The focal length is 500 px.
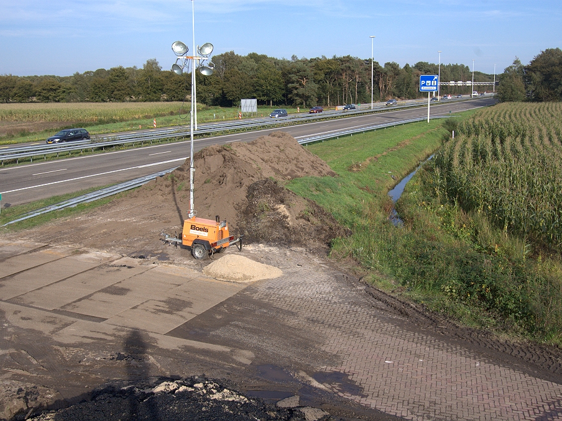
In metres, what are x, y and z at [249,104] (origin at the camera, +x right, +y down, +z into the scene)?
(-4.32, -14.70, 69.43)

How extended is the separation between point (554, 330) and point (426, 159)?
27362 mm

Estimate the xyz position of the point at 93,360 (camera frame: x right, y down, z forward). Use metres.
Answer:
(-3.02, 2.42, 8.16)

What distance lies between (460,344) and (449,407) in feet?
7.03

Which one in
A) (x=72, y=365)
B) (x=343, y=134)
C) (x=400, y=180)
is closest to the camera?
(x=72, y=365)

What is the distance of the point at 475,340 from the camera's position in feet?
30.2

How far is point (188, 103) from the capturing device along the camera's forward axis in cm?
7586

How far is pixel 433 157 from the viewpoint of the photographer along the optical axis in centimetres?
3344

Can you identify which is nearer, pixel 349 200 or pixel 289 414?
pixel 289 414

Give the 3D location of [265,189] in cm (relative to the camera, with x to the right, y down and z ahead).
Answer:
(-52, -70, 1649)

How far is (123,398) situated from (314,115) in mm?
52984

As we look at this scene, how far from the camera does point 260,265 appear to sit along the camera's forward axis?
12492 mm

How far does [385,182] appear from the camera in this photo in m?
26.6

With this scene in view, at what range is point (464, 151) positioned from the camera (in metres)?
29.6

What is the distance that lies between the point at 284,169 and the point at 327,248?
289 inches

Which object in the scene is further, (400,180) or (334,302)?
(400,180)

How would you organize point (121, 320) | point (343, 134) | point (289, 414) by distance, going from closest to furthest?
point (289, 414), point (121, 320), point (343, 134)

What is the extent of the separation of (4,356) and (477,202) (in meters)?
16.0

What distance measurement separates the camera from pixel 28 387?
738 centimetres

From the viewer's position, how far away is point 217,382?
7501 millimetres

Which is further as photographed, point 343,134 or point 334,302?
point 343,134

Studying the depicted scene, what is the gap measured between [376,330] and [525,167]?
14384mm

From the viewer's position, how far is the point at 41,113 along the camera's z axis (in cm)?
7293
